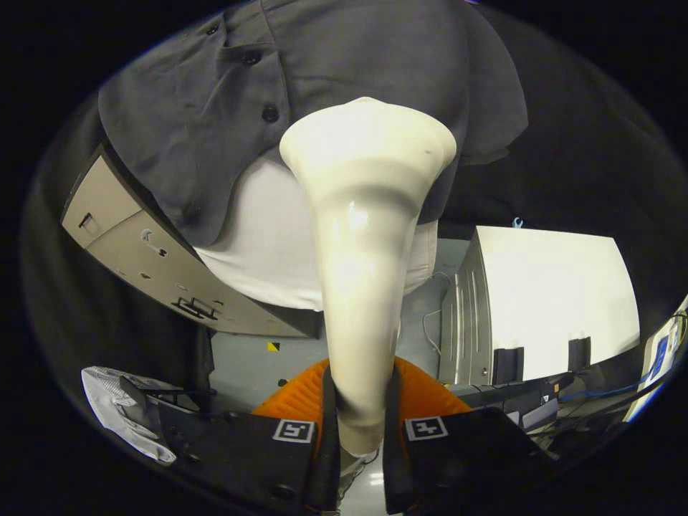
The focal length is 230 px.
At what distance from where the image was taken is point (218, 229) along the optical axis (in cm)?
26.3

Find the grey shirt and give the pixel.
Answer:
(327, 79)

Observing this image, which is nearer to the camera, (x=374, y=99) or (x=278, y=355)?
(x=374, y=99)

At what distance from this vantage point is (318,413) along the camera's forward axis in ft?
0.255

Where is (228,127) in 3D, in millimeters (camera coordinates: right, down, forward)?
(-109, -138, 164)

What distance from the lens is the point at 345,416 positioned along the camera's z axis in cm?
9.9

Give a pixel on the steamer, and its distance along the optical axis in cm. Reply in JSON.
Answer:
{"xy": [366, 244], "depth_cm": 10.8}

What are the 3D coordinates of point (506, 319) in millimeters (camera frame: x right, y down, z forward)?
(330, 143, 380)

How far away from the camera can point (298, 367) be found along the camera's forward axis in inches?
42.62

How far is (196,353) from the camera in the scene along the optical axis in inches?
41.30

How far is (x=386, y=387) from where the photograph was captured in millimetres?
103

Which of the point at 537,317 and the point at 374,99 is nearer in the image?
the point at 374,99

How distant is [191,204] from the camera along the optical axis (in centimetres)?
23.4

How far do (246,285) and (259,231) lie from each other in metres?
0.126

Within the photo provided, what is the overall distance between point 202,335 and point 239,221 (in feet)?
4.119

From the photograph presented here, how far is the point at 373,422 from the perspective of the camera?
3.81 inches

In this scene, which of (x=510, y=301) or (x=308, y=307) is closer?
(x=308, y=307)

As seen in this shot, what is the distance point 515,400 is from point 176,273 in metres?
1.274

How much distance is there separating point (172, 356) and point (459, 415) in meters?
1.340
